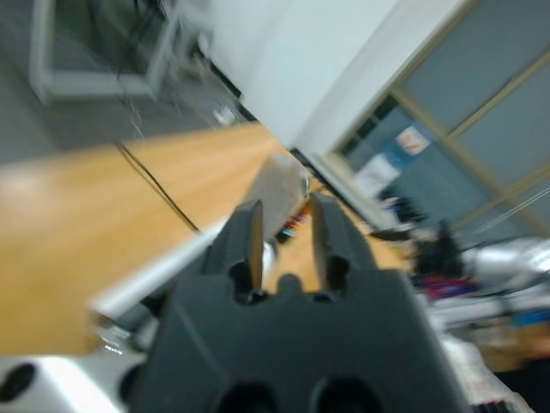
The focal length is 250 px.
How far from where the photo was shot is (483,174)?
1.998 meters

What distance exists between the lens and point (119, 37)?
2144mm

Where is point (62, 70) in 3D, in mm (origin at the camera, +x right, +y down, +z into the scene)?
(-1399, -973, 1588)

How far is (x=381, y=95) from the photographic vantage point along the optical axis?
204.7cm

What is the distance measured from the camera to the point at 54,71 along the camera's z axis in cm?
155.2

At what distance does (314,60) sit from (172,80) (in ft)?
4.108

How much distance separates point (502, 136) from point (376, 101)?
0.953m

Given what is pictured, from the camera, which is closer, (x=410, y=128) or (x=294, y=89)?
(x=410, y=128)

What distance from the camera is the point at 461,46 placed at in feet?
5.863

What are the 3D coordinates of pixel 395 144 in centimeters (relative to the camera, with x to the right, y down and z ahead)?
(91.2, -62.0, 202.6)

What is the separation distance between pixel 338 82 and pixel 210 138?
5.360 feet

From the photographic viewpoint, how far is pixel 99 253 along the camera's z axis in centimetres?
43.6

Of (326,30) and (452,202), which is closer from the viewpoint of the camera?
(326,30)

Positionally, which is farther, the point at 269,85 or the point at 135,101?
the point at 269,85

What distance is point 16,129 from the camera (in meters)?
1.243

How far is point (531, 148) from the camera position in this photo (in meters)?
1.813

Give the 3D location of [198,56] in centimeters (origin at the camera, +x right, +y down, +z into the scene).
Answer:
(-73.4, -147.6, 225.2)

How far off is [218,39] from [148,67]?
678mm

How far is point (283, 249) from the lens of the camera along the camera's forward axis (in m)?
0.682

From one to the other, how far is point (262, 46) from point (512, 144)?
209.6cm

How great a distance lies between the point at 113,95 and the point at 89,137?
1.583 ft
